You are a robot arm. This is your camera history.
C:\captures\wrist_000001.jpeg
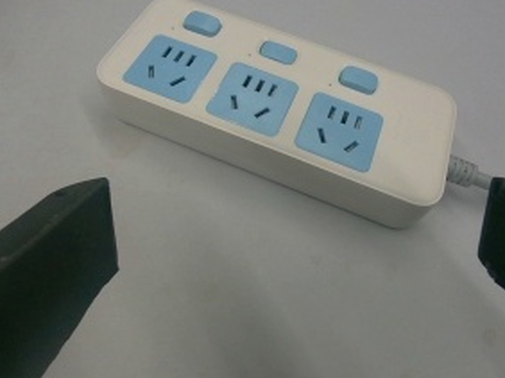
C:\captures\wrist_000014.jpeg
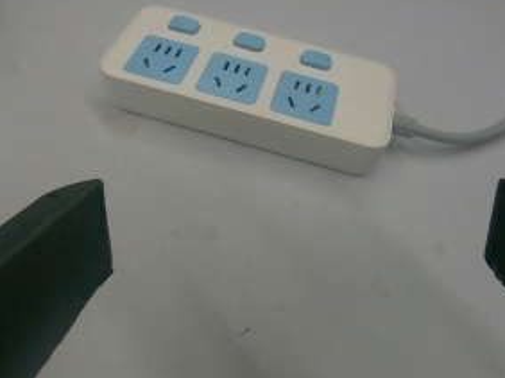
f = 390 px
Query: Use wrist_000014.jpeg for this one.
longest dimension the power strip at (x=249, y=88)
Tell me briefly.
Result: around 163 millimetres
